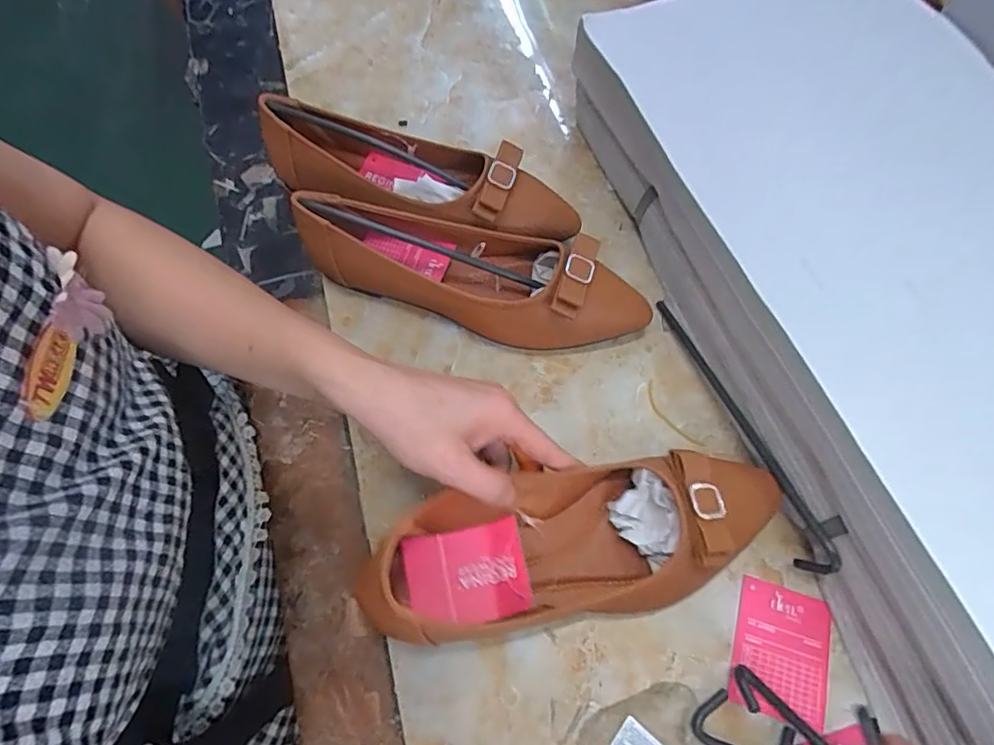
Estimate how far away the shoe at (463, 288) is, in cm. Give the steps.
Edge pixels: (308, 252), (651, 307)
Real size parallel to the image plane ≈ 25.9 cm
Size in the image = √((651 − 308)² + (307 − 252)²) = 347 px
Focal length ≈ 560 px
Depth = focal length × real size ÷ size in the image = 560 × 25.9 ÷ 347 = 41.8 cm
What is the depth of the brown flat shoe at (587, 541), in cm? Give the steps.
Edge pixels: (357, 579), (780, 508)
Real size parallel to the image plane ≈ 25.4 cm
Size in the image = √((780 − 357)² + (579 − 508)²) = 429 px
Depth = focal length × real size ÷ size in the image = 560 × 25.4 ÷ 429 = 33.2 cm
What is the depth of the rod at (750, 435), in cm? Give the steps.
Edge pixels: (662, 301), (809, 571)
Real size parallel to the image plane ≈ 21.3 cm
Size in the image = √((809 − 662)² + (571 − 301)²) = 307 px
Depth = focal length × real size ÷ size in the image = 560 × 21.3 ÷ 307 = 38.9 cm
